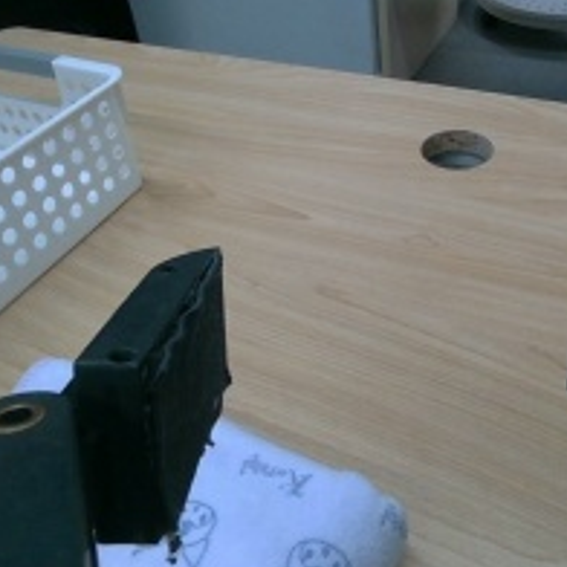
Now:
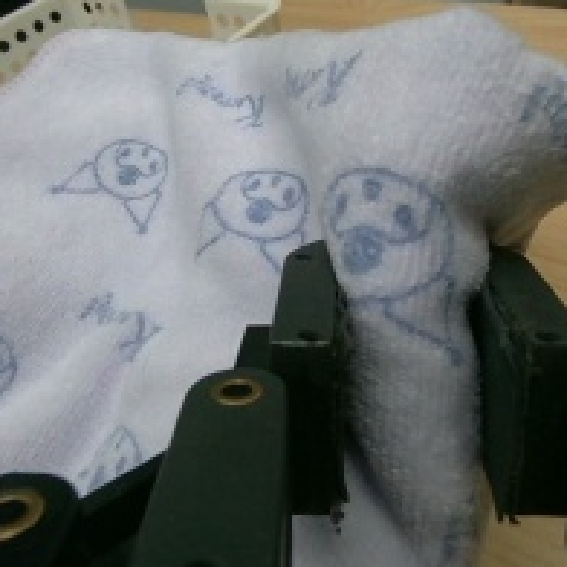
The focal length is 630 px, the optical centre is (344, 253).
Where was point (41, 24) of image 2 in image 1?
out of view
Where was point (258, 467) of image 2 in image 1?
on the gripper
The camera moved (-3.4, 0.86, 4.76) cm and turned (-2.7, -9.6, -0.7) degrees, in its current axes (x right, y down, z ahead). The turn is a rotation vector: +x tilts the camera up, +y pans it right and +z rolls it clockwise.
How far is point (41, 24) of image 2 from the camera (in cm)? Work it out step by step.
Same point in image 1: out of view, so can't triangulate
Depth by eye ≈ 45.5 cm
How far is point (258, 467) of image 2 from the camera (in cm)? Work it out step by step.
Same point in image 1: it moves with the camera, so can't triangulate
Depth by eye ≈ 5.7 cm
